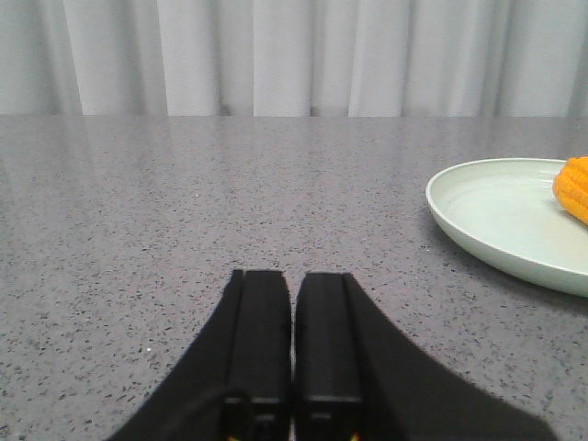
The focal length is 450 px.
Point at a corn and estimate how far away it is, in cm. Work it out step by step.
Position in the image: (571, 184)
Opposite edges: (570, 159), (570, 212)
Size in the image = 212 − 159 = 53 px
Real size ≈ 4.1 cm
Depth = focal length × real size / size in the image = 450 × 4.1 / 53 = 34.8 cm
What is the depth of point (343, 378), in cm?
7.9
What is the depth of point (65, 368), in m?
0.217
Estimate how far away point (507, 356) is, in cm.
21.6
